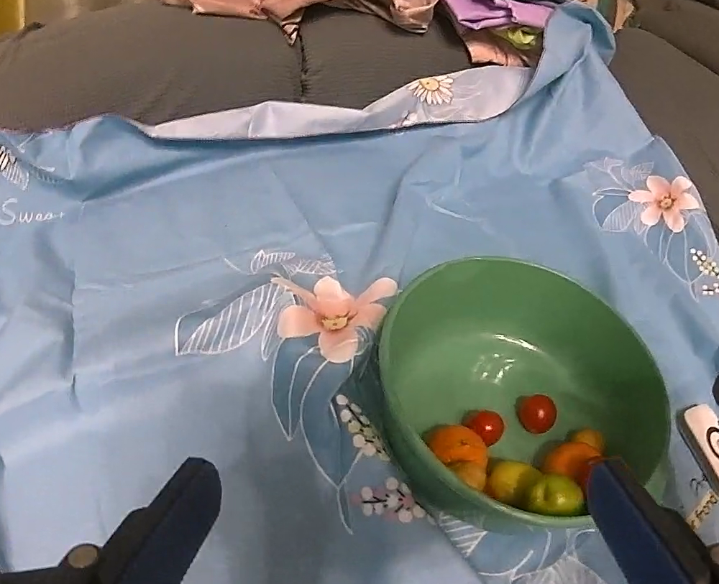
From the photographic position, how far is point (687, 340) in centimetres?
41.8

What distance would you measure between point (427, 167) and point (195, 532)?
484mm

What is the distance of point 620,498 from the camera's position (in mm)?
78

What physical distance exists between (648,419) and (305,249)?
322mm

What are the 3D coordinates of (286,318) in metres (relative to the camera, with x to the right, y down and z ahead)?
(-0.053, 0.019, 0.318)

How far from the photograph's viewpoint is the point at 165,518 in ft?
0.253

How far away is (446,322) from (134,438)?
245mm

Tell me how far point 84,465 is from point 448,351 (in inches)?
11.22

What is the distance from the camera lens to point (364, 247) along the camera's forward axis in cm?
42.5

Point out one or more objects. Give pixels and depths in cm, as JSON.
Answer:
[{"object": "fruits", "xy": [514, 485], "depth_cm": 23.9}]

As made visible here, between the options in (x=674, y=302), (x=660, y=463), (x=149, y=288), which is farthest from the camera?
(x=674, y=302)

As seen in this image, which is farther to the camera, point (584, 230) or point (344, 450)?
point (584, 230)

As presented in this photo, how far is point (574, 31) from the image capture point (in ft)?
1.855

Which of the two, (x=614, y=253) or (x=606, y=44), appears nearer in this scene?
(x=614, y=253)

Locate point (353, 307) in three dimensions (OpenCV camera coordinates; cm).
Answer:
(-0.5, 1.2, 34.7)

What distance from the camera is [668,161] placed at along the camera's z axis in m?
0.567

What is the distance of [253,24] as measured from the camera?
49.7 centimetres

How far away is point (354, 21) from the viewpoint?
547 mm
